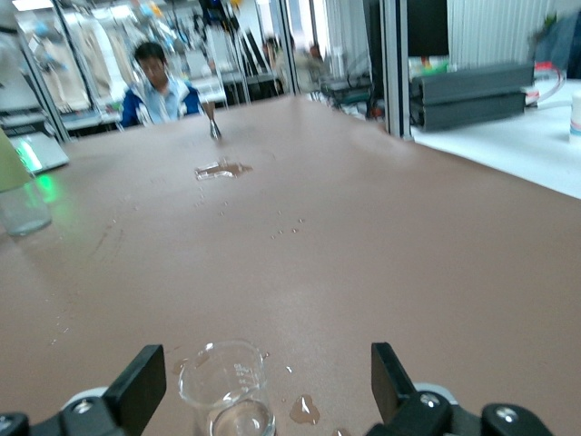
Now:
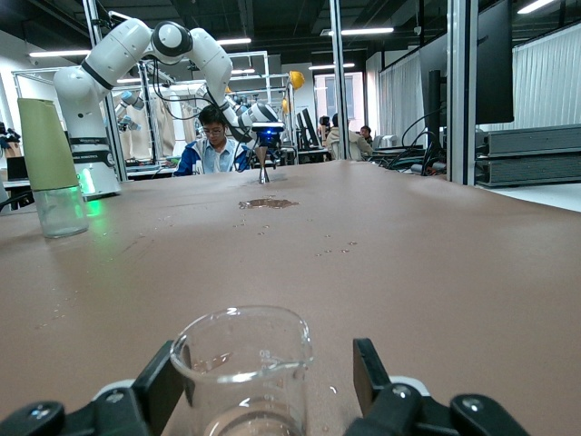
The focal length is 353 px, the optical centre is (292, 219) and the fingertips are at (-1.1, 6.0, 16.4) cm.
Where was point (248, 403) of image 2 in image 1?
[229, 396]
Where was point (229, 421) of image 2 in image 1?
[218, 413]
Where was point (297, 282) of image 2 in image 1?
[259, 272]
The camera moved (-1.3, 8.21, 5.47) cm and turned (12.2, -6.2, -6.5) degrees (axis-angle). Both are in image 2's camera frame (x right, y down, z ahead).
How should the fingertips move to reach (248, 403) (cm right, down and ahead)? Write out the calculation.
In image 1: (229, 396)
Lens distortion: small
With the camera's turn undone = (229, 396) rotated by (-12.2, 6.2, 6.5) degrees = (235, 491)
Shift in y = 491 - 403 = 88 px
Pixels from centre = 491 - 219 = 272 px
Depth = (focal length · move down - pixels from centre · move ahead) / shift = (353 · 8.21 - 272 · 5.47) / 88 = (2898.13 - 1487.84) / 88 = 1410.29 / 88 = 16.0 cm
Right of the camera = (x - centre x) · depth / focal length = (248 - 292) · 16.0 / 353 = -2.0 cm
Down from the camera = (y - centre y) · depth / focal length = (403 - 219) · 16.0 / 353 = 8.3 cm
Offset = (right, down, depth) - fingertips = (-2.0, 8.3, 16.0) - (-1.1, 6.0, 16.4) = (-0.9, 2.3, -0.4) cm
Would closing now pinch that exact spot? no
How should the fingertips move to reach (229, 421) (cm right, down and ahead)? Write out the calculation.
In image 1: (218, 413)
Lens distortion: small
With the camera's turn undone = (218, 413) rotated by (-12.2, 6.2, 6.5) degrees = (220, 510)
Shift in y = 510 - 421 = 89 px
Pixels from centre = 510 - 219 = 291 px
Depth = (focal length · move down - pixels from centre · move ahead) / shift = (353 · 8.21 - 291 · 5.47) / 89 = (2898.13 - 1591.77) / 89 = 1306.36 / 89 = 14.7 cm
Right of the camera = (x - centre x) · depth / focal length = (229 - 292) · 14.7 / 353 = -2.6 cm
Down from the camera = (y - centre y) · depth / focal length = (421 - 219) · 14.7 / 353 = 8.4 cm
Offset = (right, down, depth) - fingertips = (-2.6, 8.4, 14.7) - (-1.1, 6.0, 16.4) = (-1.5, 2.4, -1.7) cm
Would closing now pinch that exact spot? no
